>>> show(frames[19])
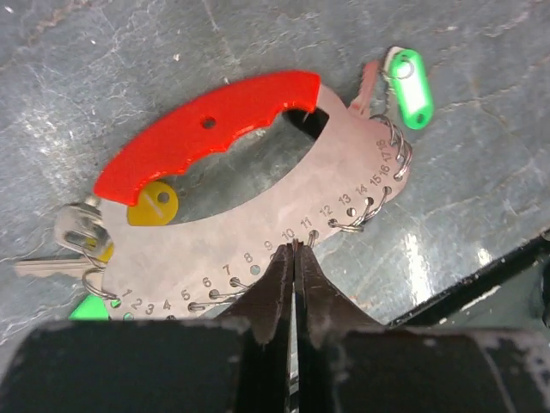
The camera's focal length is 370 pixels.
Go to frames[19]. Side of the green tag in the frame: right.
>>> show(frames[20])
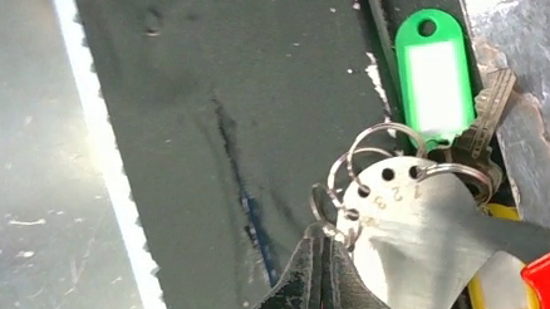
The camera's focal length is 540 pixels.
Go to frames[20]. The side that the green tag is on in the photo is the right.
